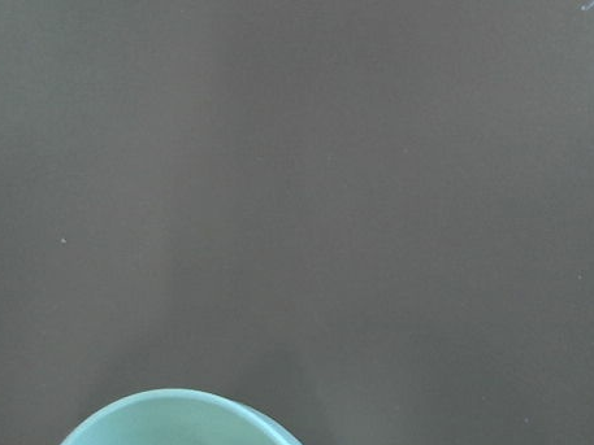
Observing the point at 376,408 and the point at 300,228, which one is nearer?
the point at 376,408

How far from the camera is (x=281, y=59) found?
0.298m

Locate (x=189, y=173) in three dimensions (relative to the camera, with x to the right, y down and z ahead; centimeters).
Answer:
(-5.3, -2.4, 30.4)

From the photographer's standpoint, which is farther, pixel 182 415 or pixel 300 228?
pixel 300 228

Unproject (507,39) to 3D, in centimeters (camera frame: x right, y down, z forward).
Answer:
(9.1, -8.0, 25.8)

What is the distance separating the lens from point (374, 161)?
0.270 m

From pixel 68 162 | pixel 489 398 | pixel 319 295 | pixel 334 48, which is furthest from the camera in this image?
pixel 68 162

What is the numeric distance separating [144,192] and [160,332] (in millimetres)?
72

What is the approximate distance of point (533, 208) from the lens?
9.48 inches

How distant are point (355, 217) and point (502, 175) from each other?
0.065 meters

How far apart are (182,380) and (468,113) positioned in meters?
0.178

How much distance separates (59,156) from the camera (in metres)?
0.336

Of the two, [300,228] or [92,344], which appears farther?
[92,344]

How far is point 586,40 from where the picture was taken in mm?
246

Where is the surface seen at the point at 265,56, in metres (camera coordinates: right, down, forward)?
(-0.015, -0.082, 0.301)

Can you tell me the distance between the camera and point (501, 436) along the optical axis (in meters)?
0.228

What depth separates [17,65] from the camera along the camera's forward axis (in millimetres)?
360

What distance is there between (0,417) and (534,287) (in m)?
0.272

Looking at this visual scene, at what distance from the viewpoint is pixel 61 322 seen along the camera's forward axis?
0.315 metres

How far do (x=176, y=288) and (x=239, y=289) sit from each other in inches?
1.34

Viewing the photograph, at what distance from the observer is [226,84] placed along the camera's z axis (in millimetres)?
306

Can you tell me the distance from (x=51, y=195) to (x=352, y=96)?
172 mm

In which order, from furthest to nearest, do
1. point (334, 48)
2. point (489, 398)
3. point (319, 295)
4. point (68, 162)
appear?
point (68, 162), point (334, 48), point (319, 295), point (489, 398)
